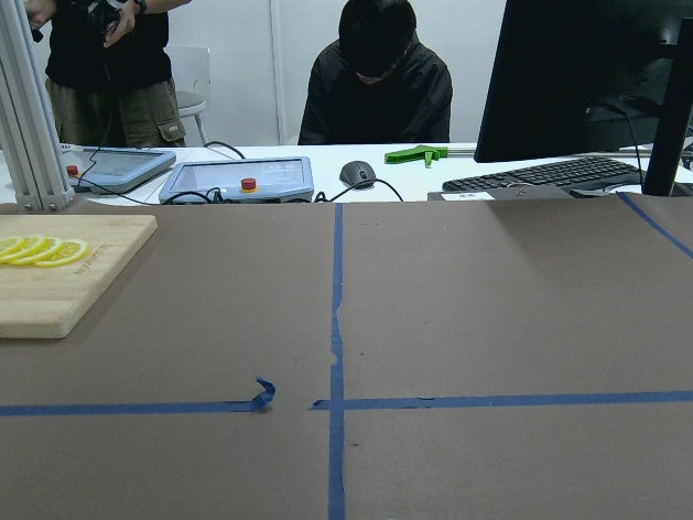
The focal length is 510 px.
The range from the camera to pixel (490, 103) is 28.2 in.
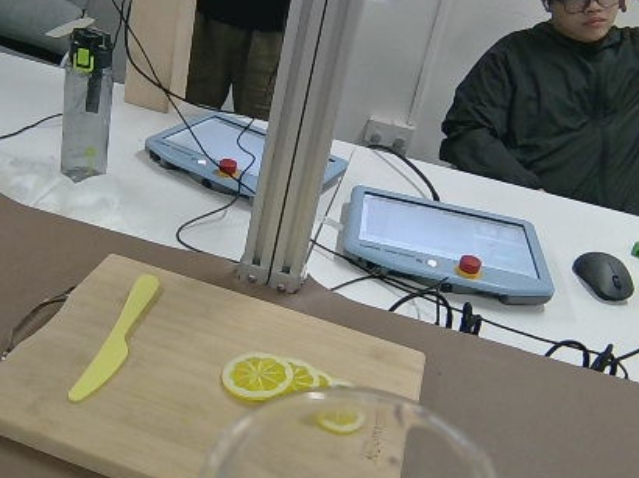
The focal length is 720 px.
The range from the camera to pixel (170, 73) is 53.9 in.
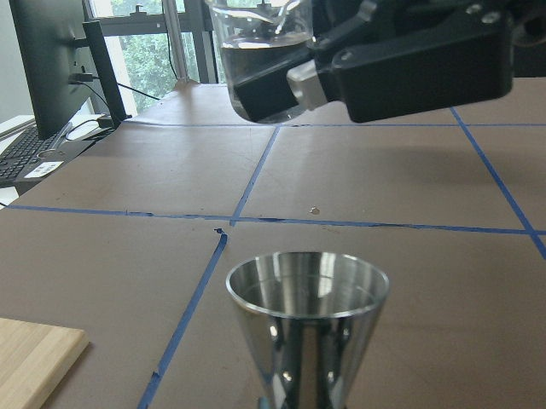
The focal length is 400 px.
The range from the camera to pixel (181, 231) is 22.4 in.
